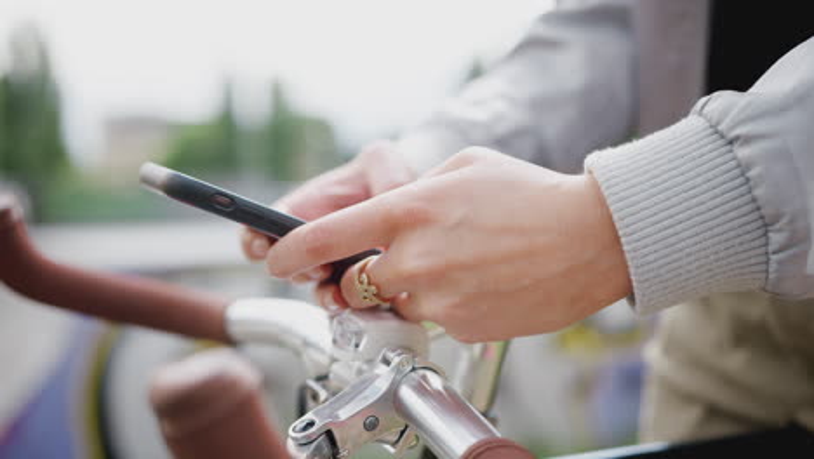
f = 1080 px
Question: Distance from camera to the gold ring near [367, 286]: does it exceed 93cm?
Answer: nope

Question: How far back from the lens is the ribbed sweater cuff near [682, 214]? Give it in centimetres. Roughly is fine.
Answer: 49cm

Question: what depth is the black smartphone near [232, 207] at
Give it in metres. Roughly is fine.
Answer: 0.51m

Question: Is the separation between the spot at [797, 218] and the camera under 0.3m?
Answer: nope

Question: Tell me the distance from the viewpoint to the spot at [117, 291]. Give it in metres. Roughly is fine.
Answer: 0.61m

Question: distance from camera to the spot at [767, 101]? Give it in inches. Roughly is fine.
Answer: 19in

